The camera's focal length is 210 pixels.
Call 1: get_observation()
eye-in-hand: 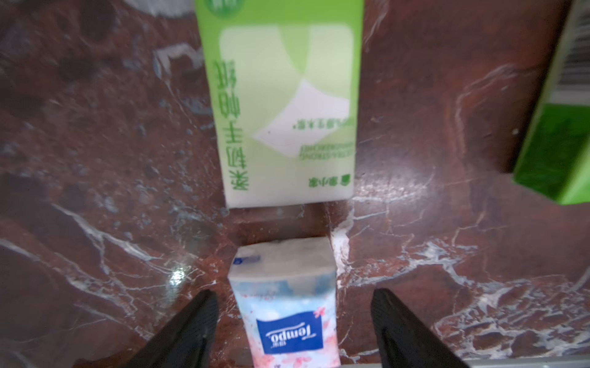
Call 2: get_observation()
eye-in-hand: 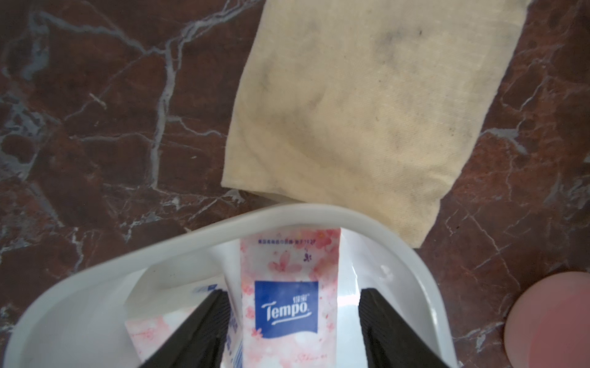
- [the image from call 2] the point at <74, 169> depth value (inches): 5
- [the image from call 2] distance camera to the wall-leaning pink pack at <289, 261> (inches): 4
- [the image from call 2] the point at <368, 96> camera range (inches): 5
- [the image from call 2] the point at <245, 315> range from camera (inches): 4
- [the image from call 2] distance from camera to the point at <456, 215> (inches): 5
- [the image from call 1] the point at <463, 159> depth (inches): 4
